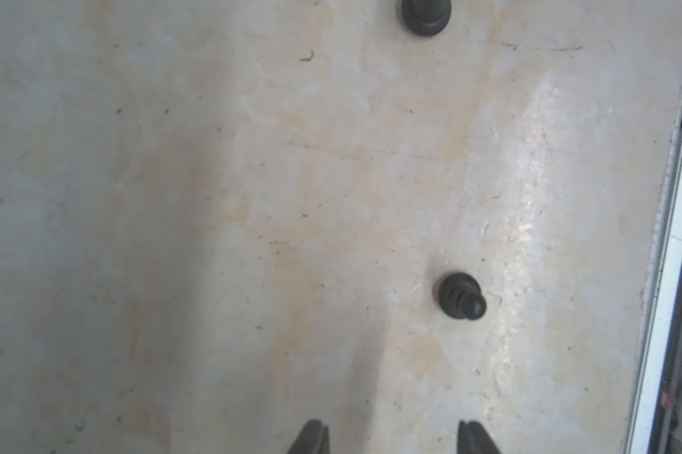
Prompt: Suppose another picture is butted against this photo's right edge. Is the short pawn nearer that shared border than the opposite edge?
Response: Yes

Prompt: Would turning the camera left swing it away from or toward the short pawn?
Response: Away from

